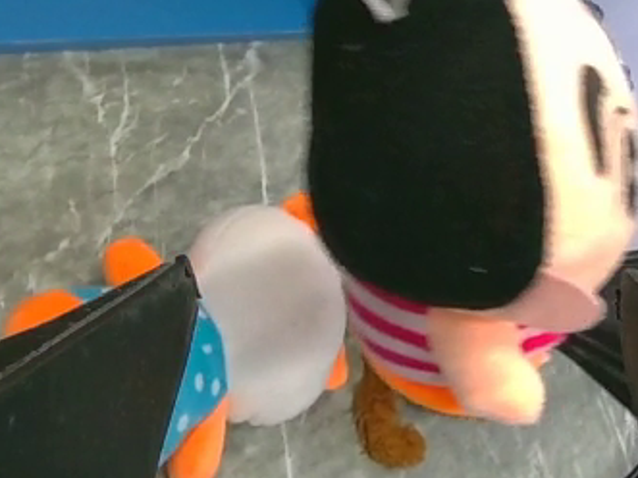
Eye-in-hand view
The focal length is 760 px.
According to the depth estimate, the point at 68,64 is 19.0 in from the camera.
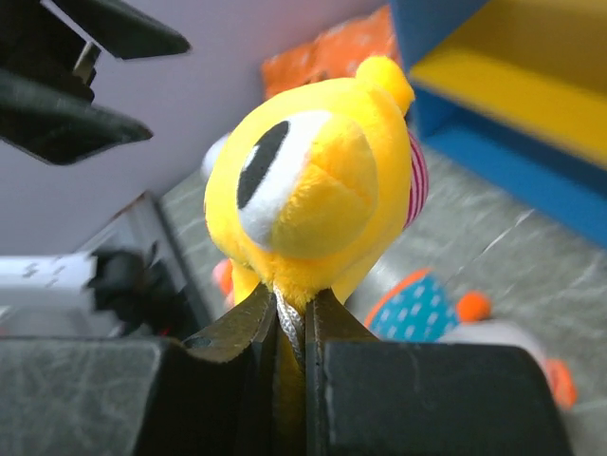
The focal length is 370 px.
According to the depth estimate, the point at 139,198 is 30.8 in from the camera.
